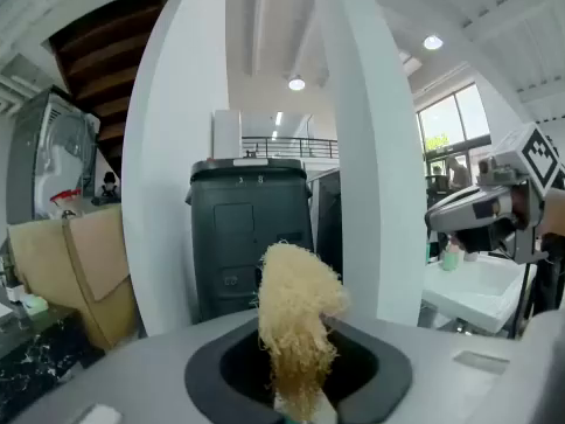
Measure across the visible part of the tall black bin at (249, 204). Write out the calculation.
True size ≈ 50.8 cm
Opposite edges: (193, 242), (309, 228)
Apparent size = √((309 − 193)² + (242 − 228)²) = 117 px
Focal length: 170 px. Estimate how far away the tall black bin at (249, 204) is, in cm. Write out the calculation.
Depth = focal length × true size / apparent size = 170 × 50.8 / 117 = 73.8 cm
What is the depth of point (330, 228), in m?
1.068
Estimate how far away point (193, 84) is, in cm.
95.8
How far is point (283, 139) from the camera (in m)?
5.474
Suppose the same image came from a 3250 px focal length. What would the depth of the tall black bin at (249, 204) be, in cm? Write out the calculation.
Depth = focal length × true size / apparent size = 3250 × 50.8 / 117 = 1411.1 cm
